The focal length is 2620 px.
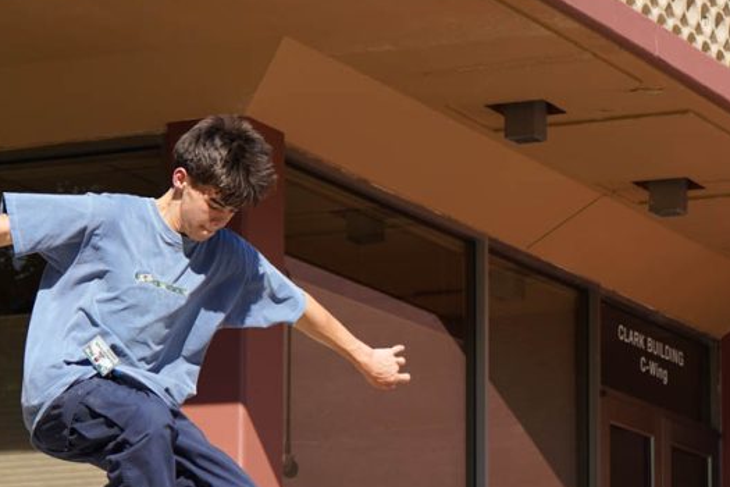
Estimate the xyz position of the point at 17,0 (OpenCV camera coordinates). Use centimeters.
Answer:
(-131, -91, 1002)

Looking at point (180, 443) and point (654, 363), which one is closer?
point (180, 443)

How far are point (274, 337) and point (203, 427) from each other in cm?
53

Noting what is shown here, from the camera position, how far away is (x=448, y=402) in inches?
502

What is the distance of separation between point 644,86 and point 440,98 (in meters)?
0.90

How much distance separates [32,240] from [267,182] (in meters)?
0.69

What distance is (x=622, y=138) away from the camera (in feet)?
39.4

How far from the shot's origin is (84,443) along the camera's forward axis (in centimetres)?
748

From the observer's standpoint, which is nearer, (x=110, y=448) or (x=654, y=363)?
(x=110, y=448)

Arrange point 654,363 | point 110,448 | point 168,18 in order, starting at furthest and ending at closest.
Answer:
point 654,363 → point 168,18 → point 110,448

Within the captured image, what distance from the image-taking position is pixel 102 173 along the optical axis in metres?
11.4

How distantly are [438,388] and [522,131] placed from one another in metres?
1.67

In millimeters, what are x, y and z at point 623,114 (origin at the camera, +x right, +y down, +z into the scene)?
(1144, -570, 11598)

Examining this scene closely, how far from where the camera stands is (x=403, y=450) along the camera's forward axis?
484 inches

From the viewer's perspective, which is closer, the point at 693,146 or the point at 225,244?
the point at 225,244

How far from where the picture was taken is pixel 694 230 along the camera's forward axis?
45.7 feet

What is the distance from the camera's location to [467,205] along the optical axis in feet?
41.5

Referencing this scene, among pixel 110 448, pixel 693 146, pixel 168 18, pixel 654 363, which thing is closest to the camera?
pixel 110 448

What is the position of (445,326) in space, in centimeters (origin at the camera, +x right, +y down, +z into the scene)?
(39, 40, 1280)

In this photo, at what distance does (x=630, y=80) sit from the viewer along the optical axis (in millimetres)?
10994

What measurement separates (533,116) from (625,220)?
229cm

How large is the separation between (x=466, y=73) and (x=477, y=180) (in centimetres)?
160

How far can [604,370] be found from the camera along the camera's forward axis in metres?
14.2
